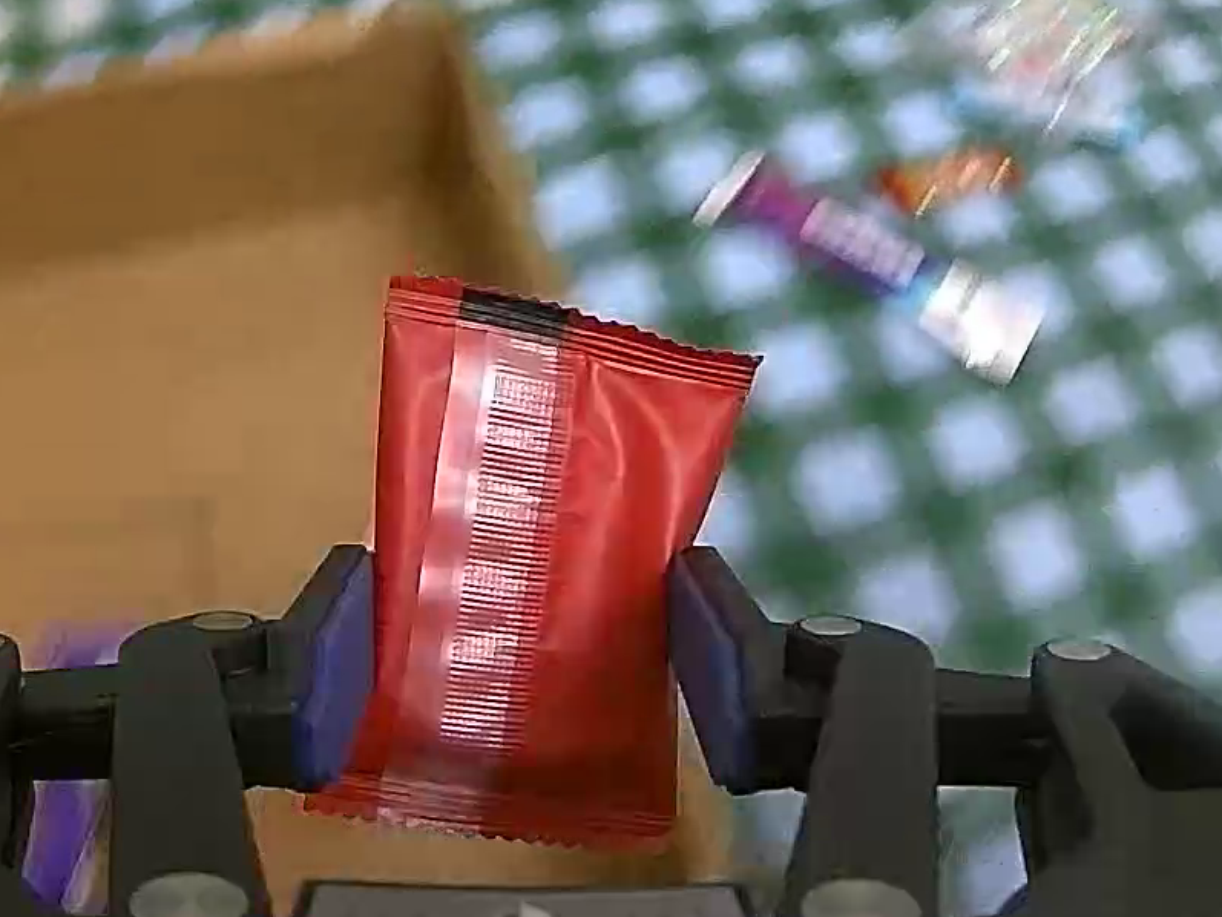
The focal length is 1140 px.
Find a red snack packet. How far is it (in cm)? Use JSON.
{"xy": [548, 450], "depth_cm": 15.7}
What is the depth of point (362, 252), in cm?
49.1
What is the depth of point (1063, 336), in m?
0.47
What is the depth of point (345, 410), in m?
0.44
